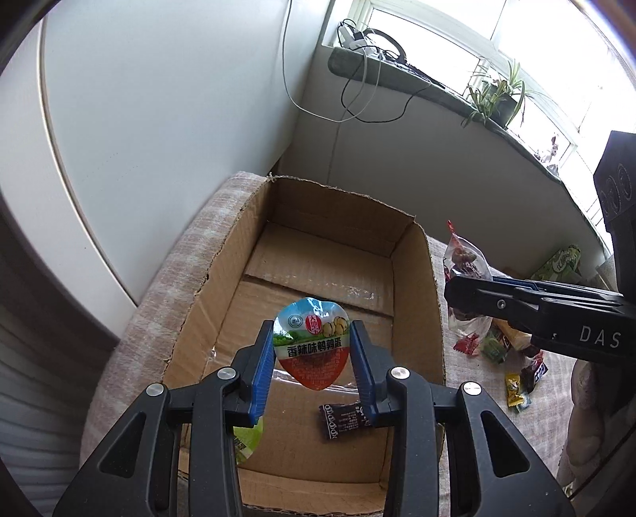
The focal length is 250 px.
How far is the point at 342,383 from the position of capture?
181 mm

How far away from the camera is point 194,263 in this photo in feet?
0.726

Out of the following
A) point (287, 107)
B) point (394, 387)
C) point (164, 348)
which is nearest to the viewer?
point (394, 387)

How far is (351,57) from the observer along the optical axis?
0.431m

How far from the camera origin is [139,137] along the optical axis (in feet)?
0.421

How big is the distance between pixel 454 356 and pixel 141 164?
1.153ft

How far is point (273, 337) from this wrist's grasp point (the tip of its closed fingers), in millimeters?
29

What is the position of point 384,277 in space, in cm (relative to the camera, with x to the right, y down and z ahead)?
(7.7, 1.5, 25.8)

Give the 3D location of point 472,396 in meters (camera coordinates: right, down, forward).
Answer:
(0.052, 0.043, 0.059)

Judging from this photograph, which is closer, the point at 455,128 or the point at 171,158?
the point at 171,158

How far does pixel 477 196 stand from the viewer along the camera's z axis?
61.4cm

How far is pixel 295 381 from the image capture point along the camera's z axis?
6.84 inches

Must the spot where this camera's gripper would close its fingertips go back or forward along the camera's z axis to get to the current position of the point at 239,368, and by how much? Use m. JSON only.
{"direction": "back", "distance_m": 0.050}

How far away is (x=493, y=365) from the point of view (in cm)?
22.7

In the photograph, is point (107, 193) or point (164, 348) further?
point (164, 348)

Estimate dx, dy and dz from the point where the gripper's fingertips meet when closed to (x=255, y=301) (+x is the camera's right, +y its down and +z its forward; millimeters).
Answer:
(-50, -2, 79)

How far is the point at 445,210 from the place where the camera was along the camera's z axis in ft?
2.245

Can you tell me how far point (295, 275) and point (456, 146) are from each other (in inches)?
23.79

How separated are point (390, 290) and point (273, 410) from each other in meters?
0.166

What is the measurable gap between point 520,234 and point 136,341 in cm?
105.5

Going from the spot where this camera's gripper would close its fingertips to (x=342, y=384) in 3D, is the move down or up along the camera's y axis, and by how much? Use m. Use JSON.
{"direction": "down", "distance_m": 0.063}

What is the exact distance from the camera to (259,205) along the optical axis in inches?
8.92

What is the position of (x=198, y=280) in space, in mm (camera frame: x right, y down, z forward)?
(-107, 16, 211)

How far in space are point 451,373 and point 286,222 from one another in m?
0.247

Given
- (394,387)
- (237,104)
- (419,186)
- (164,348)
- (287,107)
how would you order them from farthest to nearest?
1. (419,186)
2. (287,107)
3. (237,104)
4. (164,348)
5. (394,387)

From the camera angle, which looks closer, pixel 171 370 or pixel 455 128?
pixel 171 370

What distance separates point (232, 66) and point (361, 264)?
10.66 inches
